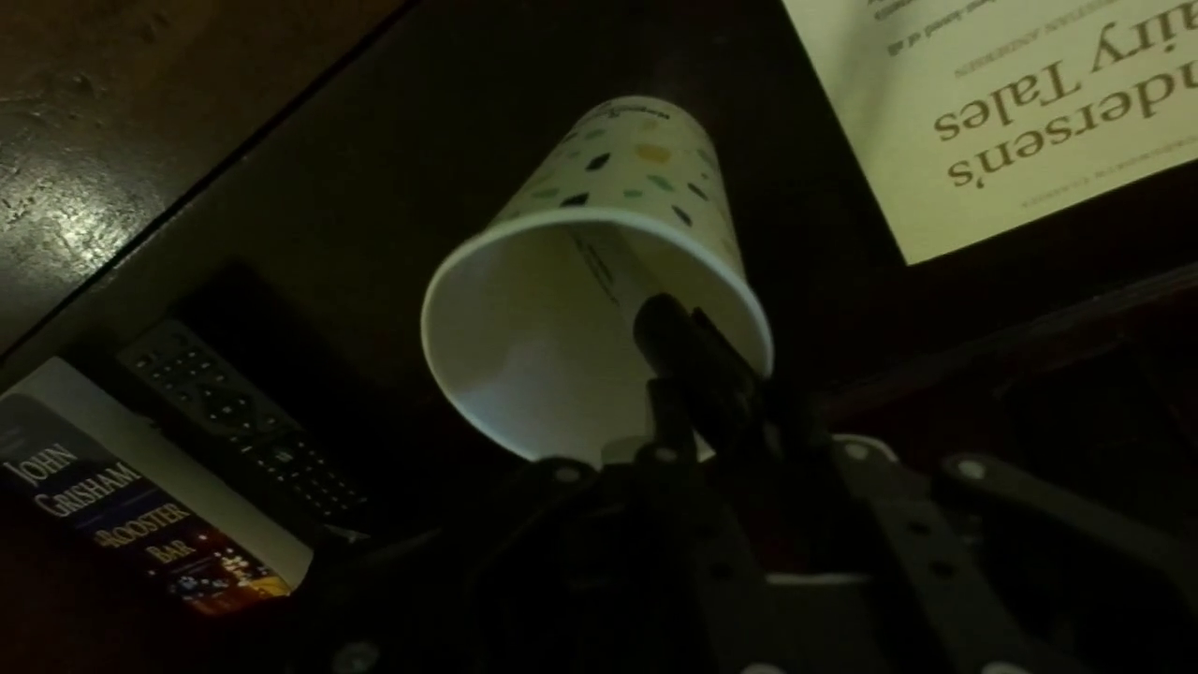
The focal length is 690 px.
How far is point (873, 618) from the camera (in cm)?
8.9
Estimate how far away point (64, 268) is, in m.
0.339
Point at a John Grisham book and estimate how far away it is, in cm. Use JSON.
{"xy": [109, 480], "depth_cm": 39.4}
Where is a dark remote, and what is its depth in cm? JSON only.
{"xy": [172, 361], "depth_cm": 32.4}
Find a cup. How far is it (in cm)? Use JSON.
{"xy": [538, 366], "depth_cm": 21.0}
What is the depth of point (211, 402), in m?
0.338
